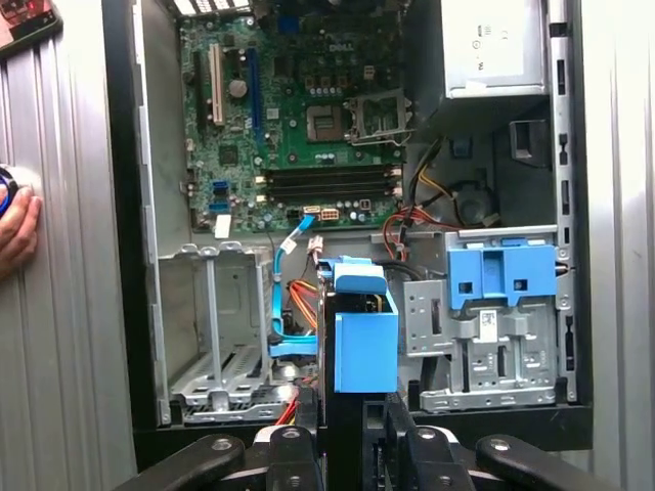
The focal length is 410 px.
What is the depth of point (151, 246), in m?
0.310
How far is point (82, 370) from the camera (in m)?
0.485
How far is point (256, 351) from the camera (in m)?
0.446
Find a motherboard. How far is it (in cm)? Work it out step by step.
Location: (299, 112)
Endpoints: (185, 127), (407, 122)
Span in pixels = √((407 − 185)² + (127 − 122)²) = 222 px
Physical span ≈ 24.6 cm
Depth = focal length × physical span / span in pixels = 410 × 24.6 / 222 = 45.4 cm
